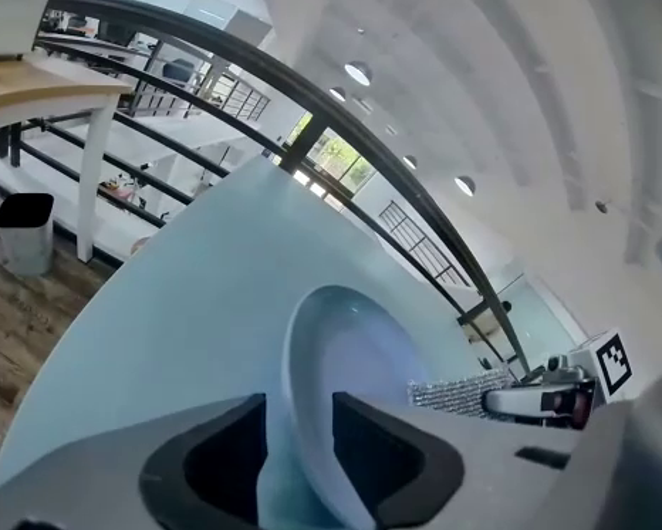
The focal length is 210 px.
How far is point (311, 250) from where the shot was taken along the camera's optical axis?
34.6 centimetres

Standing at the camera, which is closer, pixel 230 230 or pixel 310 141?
pixel 230 230

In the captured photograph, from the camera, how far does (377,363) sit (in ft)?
0.801

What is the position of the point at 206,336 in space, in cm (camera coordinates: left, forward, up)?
(8.6, 12.8, -4.9)

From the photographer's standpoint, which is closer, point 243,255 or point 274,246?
point 243,255

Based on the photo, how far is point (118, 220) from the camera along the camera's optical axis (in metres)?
0.735

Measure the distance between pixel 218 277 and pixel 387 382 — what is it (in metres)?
0.218

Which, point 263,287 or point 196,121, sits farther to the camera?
point 196,121

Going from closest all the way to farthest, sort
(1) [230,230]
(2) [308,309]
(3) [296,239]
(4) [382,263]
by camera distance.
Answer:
1. (2) [308,309]
2. (1) [230,230]
3. (3) [296,239]
4. (4) [382,263]

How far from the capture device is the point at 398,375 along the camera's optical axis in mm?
255

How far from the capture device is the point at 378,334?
28.0 centimetres

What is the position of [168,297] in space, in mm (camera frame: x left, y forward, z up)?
(113, 123, -21)

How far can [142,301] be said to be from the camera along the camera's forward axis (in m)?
0.107

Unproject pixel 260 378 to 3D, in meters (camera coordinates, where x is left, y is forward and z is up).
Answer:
(0.049, 0.135, -0.082)

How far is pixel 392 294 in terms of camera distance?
501 millimetres

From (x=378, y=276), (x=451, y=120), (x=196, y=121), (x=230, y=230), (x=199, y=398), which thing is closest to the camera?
(x=199, y=398)

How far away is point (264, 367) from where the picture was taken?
14.4 cm

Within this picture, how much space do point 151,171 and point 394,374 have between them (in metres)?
3.647

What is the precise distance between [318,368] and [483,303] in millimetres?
1370

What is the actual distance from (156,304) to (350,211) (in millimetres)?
822

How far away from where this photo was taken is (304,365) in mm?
155

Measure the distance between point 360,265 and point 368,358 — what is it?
0.253m

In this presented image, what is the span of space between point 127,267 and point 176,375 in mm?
86
